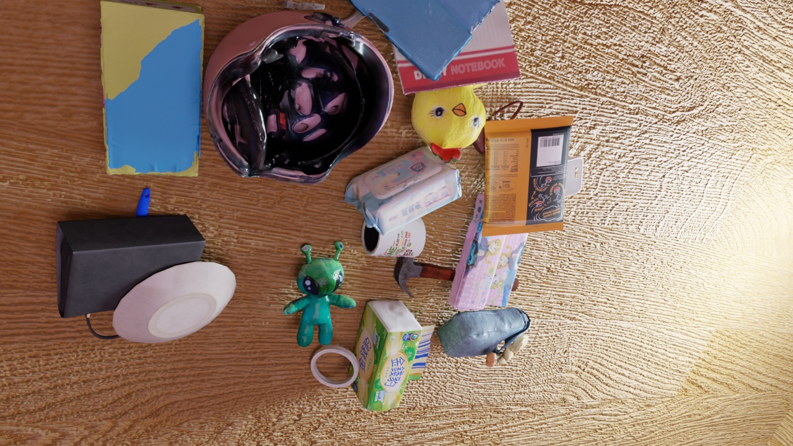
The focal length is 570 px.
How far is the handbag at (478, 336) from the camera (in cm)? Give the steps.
Opposite edges: (437, 333), (530, 325)
Actual span ~ 19.4 cm
Span in pixels = sqrt((530 - 437)**2 + (333 - 325)**2) = 93 px
Depth = focal length * actual span / span in pixels = 570 * 19.4 / 93 = 118.9 cm
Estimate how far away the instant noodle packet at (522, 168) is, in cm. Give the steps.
Opposite edges: (527, 118), (527, 232)
Actual span ~ 20.7 cm
Span in pixels = 232 - 118 = 114 px
Depth = focal length * actual span / span in pixels = 570 * 20.7 / 114 = 103.5 cm
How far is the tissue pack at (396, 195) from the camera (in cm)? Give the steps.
Opposite edges: (358, 210), (453, 166)
Actual span ~ 17.3 cm
Span in pixels = sqrt((453 - 358)**2 + (210 - 166)**2) = 105 px
Depth = focal length * actual span / span in pixels = 570 * 17.3 / 105 = 93.9 cm
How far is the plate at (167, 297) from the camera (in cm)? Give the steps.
Opposite edges: (112, 326), (235, 277)
Actual span ~ 20.5 cm
Span in pixels = sqrt((235 - 112)**2 + (326 - 277)**2) = 132 px
Depth = focal length * actual span / span in pixels = 570 * 20.5 / 132 = 88.5 cm
